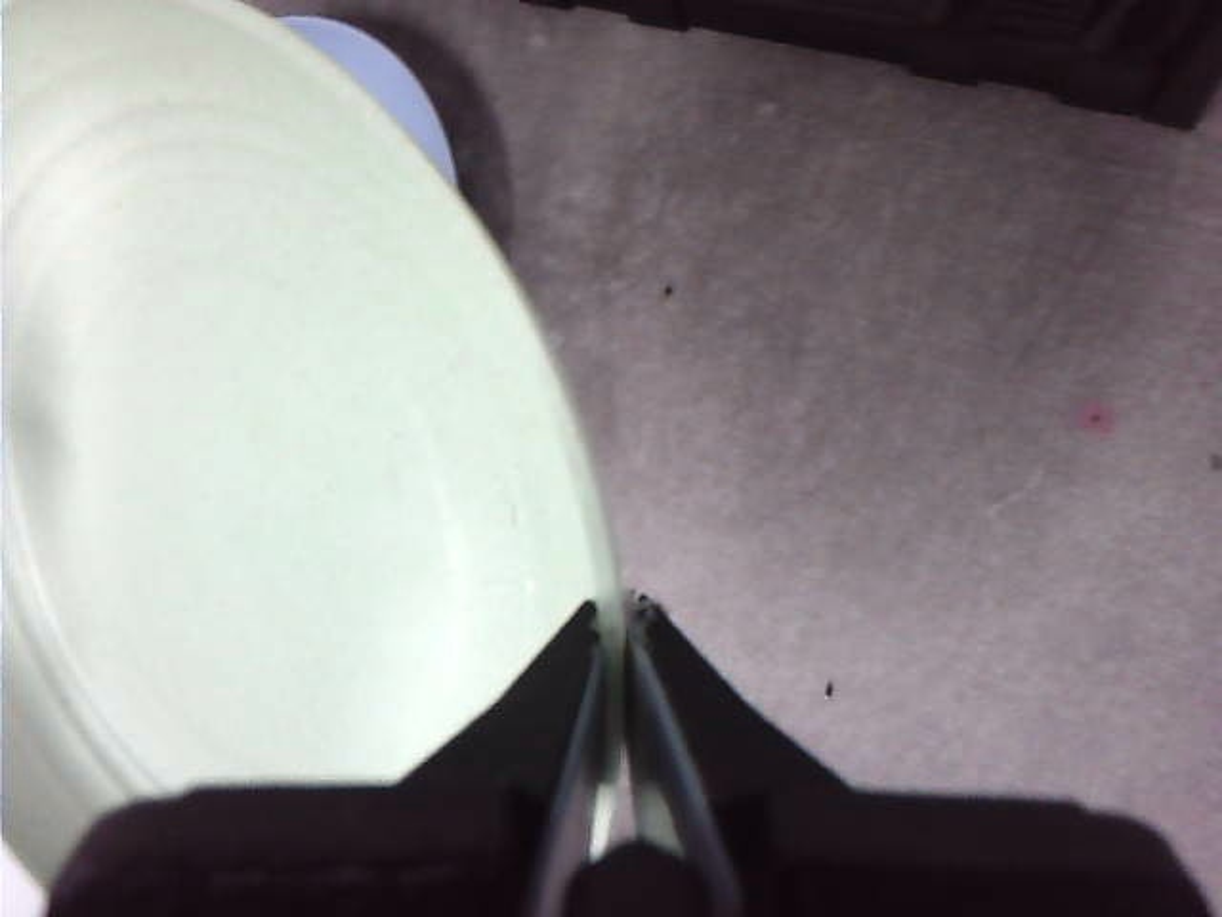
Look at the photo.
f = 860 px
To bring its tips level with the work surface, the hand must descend 205 mm.
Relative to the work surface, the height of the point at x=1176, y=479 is 0 mm.
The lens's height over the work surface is 328 mm.
